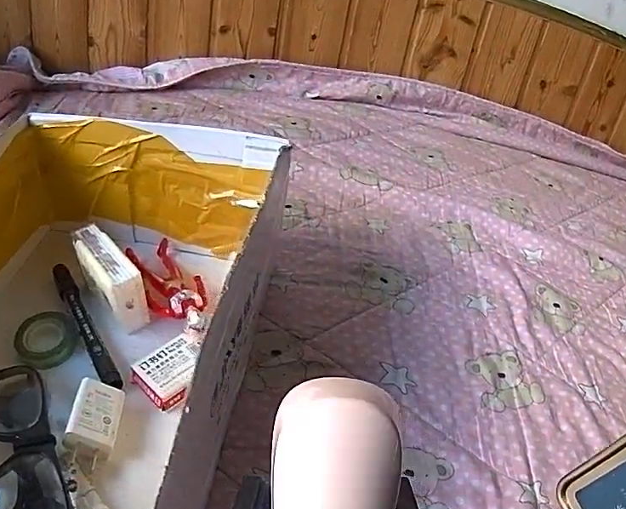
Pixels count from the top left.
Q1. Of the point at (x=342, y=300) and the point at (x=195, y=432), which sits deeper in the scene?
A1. the point at (x=342, y=300)

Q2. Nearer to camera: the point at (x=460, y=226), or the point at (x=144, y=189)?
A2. the point at (x=144, y=189)

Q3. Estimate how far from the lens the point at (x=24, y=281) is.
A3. 39.5 cm

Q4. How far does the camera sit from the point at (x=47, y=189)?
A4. 42.3 cm

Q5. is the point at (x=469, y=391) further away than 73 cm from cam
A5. no

